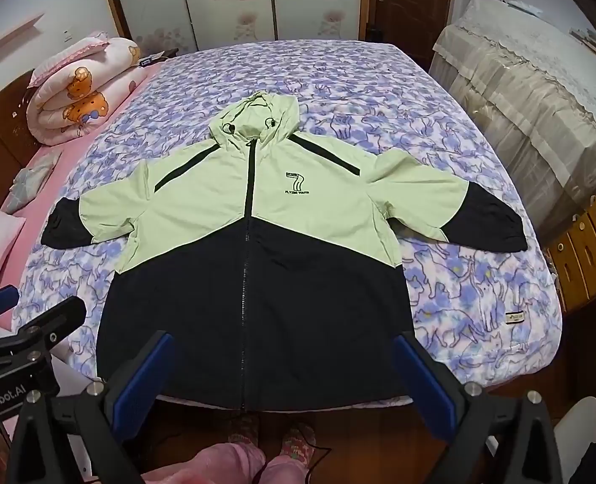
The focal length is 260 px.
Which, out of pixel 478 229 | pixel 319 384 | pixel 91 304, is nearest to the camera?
pixel 319 384

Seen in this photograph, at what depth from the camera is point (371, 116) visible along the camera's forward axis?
697 mm

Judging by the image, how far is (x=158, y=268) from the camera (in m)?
0.45

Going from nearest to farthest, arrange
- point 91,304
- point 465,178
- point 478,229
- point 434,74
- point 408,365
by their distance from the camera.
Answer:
point 408,365 < point 91,304 < point 478,229 < point 465,178 < point 434,74

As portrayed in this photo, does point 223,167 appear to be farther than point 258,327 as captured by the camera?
Yes

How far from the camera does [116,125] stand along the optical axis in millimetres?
761

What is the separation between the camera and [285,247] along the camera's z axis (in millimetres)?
465

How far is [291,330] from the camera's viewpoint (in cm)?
39.0

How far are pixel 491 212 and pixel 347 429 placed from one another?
0.81 meters

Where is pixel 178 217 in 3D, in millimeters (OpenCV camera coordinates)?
(-252, -54, 504)

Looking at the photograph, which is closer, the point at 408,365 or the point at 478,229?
the point at 408,365

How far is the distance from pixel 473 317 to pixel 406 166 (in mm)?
363

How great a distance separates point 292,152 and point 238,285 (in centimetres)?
34.4

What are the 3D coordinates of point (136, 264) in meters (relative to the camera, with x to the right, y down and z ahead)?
(-0.326, 0.042, 0.449)

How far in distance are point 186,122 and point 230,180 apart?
379 millimetres

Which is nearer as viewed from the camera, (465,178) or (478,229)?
(478,229)

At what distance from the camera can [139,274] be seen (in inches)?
17.15

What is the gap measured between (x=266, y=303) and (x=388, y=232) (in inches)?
10.33

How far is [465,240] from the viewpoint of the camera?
468mm

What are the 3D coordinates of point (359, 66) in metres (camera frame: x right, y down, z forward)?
(0.288, -0.798, 0.956)

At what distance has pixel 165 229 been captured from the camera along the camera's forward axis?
490mm

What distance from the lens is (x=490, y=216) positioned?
49.3cm

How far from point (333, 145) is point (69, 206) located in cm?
77.3
